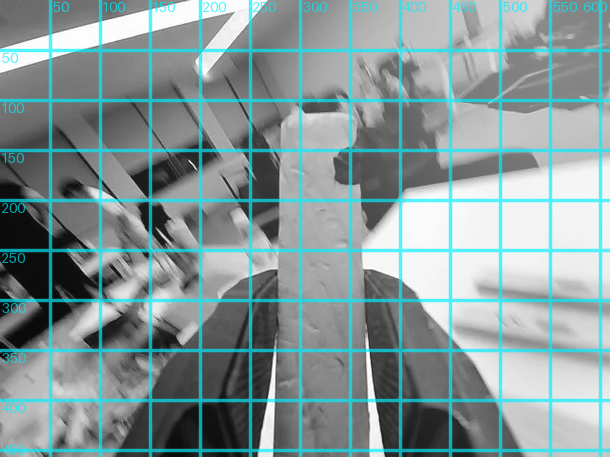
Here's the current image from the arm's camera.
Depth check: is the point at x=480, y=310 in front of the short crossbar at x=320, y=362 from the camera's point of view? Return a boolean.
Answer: false
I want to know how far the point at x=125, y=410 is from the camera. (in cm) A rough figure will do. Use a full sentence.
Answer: Along the camera's viewing axis, the point at x=125, y=410 is 58 centimetres out.
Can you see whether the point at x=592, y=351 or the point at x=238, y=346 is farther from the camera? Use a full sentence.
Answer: Between the point at x=592, y=351 and the point at x=238, y=346, the more distant from the lens is the point at x=592, y=351.
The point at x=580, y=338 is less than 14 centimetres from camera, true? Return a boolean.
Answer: false
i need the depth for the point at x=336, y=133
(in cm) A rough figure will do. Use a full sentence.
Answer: The camera depth at the point at x=336, y=133 is 10 centimetres.
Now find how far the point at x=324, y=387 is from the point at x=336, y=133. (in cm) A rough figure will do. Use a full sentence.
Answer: A straight line from the point at x=336, y=133 to the point at x=324, y=387 would be 8 centimetres long.
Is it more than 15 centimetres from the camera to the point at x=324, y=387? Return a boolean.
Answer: false
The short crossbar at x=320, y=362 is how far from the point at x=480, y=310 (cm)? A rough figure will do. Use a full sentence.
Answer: Measured in 3D, the distance from the point at x=480, y=310 to the short crossbar at x=320, y=362 is 37 centimetres.
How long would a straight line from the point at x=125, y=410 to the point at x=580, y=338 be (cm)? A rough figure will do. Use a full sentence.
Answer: Measured in 3D, the distance from the point at x=125, y=410 to the point at x=580, y=338 is 75 centimetres.
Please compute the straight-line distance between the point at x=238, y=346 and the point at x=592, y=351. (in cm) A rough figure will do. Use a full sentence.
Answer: The Euclidean distance from the point at x=238, y=346 to the point at x=592, y=351 measures 39 centimetres.
